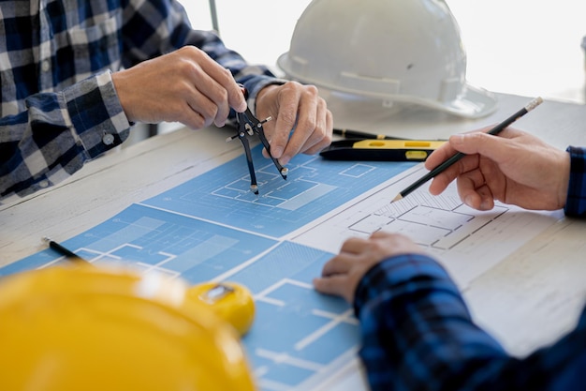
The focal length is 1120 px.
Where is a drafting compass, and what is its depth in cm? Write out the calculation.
Pixel: (250, 130)
Edges: (241, 86), (257, 193)
Apparent size = √((257 − 241)² + (193 − 86)²) = 108 px
Real size ≈ 12.2 cm
Distance from the camera = focal length × real size ÷ apparent size = 1120 × 12.2 ÷ 108 = 126.5 cm
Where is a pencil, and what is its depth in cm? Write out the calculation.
Pixel: (461, 155)
Edges: (391, 202), (541, 98)
Apparent size = √((541 − 391)² + (202 − 98)²) = 183 px
Real size ≈ 19.3 cm
Distance from the camera = focal length × real size ÷ apparent size = 1120 × 19.3 ÷ 183 = 118.1 cm
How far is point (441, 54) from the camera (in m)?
1.42
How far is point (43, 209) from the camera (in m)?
1.23
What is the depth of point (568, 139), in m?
1.34
